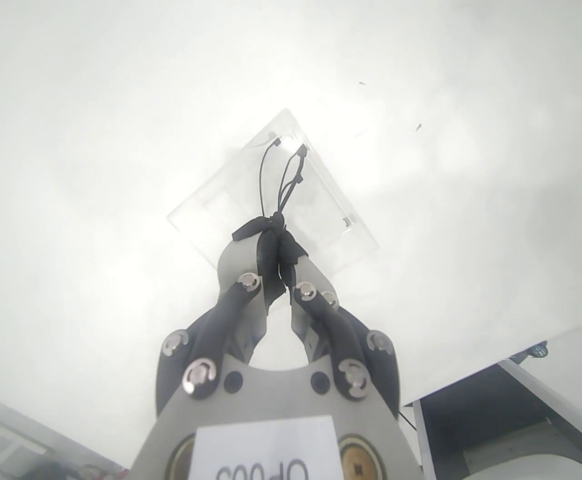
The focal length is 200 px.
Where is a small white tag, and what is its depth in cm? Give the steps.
Position in the image: (292, 449)
Edge pixels: (194, 447), (338, 447)
Span in pixels = 338 - 194 = 144 px
Real span: about 3.3 cm
Distance from the camera = focal length * real span / span in pixels = 200 * 3.3 / 144 = 4.6 cm
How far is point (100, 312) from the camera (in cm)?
20.9
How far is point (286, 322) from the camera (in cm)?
19.5
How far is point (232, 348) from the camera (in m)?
0.073
